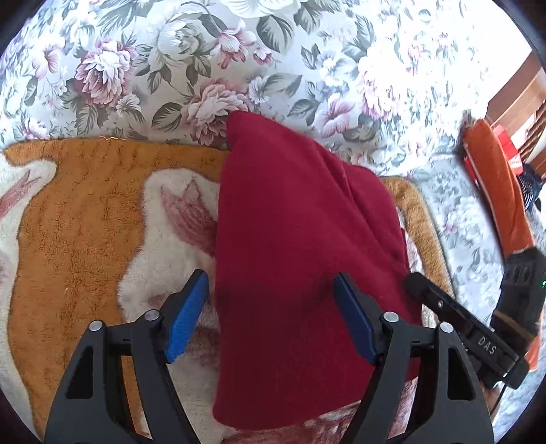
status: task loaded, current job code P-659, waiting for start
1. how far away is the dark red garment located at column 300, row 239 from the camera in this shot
Depth: 134mm.
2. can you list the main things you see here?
dark red cloth item, floral upholstery, gripper jaws
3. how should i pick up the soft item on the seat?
pinch a fold gently and lift slowly
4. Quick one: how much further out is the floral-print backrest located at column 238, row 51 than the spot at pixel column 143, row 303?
Looks like 41mm.
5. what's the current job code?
P-659
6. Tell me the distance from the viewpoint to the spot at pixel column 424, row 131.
297mm from the camera.
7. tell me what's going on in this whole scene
a dark red piece of fabric, which looks like a garment, is lying on a seat covered in floral-patterned material. the gripper's black jaws with blue tips reach in from the bottom of the view. there's some orange and red stuff over at the right edge.
